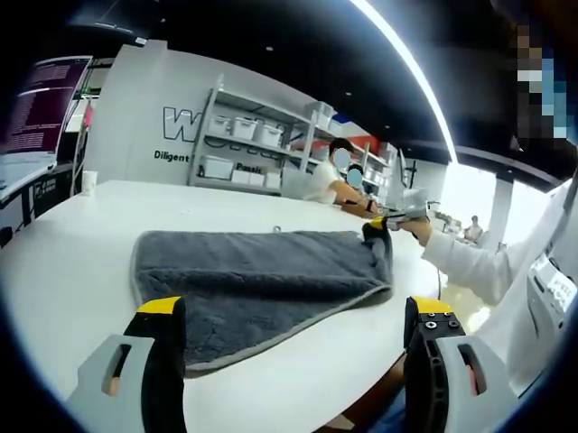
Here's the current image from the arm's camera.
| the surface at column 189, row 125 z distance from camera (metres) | 2.24 |
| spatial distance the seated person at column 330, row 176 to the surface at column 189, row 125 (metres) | 2.13 |
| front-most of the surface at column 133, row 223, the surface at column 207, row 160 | surface at column 133, row 223 |
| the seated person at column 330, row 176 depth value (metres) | 1.65 |
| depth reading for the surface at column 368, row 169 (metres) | 3.95 |
